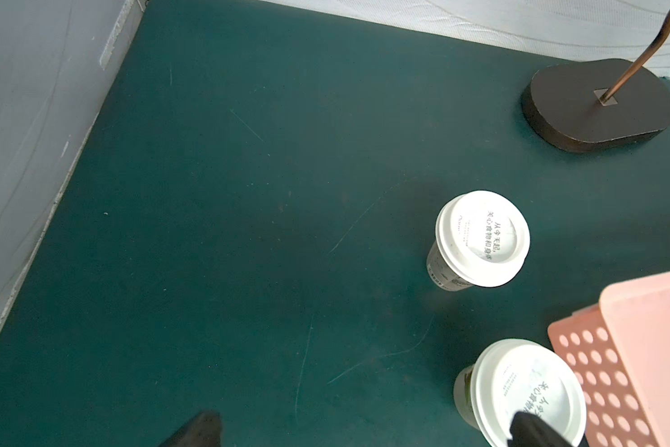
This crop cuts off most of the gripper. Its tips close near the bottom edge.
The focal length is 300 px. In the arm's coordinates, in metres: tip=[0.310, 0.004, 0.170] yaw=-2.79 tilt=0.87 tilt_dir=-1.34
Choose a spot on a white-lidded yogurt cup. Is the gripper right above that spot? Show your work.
White-lidded yogurt cup: pixel (477, 253)
Where the gripper would land: (338, 408)
Offset right in the picture ≈ 0.102 m
Offset up in the picture ≈ 0.103 m
Picture right, in the arm's axes = (cos(yaw), sin(yaw)) = (cos(-2.79), sin(-2.79)) = (-0.939, -0.344)
Picture up, in the arm's axes = (-sin(yaw), cos(yaw)) = (0.344, -0.939)
Move = offset right * picture right + offset up * picture up = 0.102 * (-0.939, -0.344) + 0.103 * (0.344, -0.939) = (-0.060, -0.132) m
Goal = tip + move = (0.310, 0.004) + (-0.060, -0.132) = (0.250, -0.128) m
Distance to move = sqrt((-0.060)^2 + (-0.132)^2) = 0.145 m
Lined up (within 0.02 m)? 0.145 >= 0.02, so no
